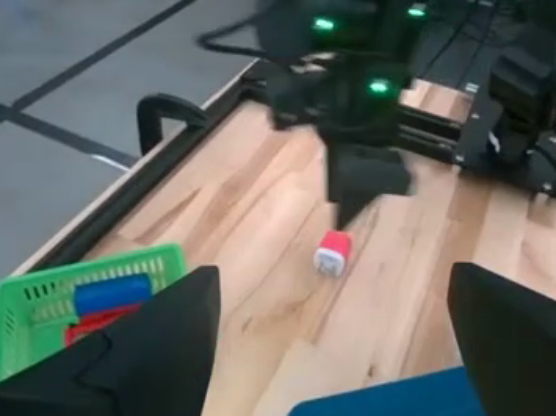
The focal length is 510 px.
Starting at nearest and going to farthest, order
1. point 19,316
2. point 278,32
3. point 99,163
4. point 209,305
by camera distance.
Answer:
point 209,305 → point 278,32 → point 19,316 → point 99,163

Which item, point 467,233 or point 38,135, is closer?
point 467,233

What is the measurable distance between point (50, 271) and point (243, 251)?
187 millimetres

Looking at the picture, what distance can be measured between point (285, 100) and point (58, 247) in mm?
279

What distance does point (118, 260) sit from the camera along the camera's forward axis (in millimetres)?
446

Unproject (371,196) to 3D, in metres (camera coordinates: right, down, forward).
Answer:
(0.069, -0.009, 0.370)

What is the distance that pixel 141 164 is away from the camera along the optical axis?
607 mm

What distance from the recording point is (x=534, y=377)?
0.074 meters

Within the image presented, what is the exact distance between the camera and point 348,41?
1.129 ft

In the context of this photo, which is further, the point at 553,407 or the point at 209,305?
the point at 209,305

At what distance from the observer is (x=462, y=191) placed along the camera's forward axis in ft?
2.043

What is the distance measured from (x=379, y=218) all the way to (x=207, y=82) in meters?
2.025

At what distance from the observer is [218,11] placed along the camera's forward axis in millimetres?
3040

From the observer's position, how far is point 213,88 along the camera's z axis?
7.908 ft

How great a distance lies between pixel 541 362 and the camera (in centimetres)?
7.2

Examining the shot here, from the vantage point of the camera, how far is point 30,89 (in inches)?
91.88

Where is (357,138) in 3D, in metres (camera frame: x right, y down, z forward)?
(0.064, -0.056, 0.401)

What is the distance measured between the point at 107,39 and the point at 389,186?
8.817 feet

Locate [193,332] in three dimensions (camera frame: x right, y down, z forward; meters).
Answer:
(-0.014, 0.021, 0.087)

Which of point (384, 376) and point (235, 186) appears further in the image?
point (235, 186)

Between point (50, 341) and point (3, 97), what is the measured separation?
2189 millimetres

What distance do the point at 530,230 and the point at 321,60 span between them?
0.363 metres

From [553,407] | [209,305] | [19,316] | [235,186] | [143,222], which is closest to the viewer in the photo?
[553,407]
